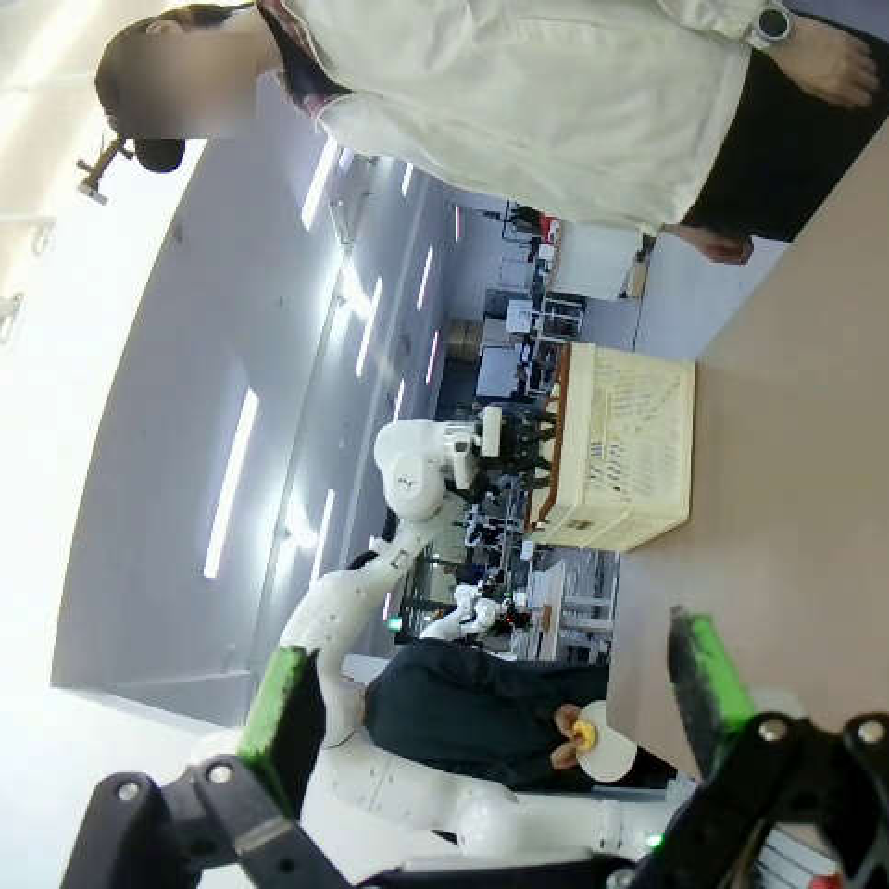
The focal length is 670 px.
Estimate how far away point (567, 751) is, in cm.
186.8
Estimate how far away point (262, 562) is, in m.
4.06
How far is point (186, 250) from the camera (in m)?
2.72
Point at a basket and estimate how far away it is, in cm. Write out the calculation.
Position in the image: (619, 491)
Endpoints: (558, 442), (689, 465)
Apparent size = √((689 − 558)² + (465 − 442)²) = 133 px
Real size ≈ 19.5 cm
Distance = focal length × real size / apparent size = 670 × 19.5 / 133 = 98.2 cm
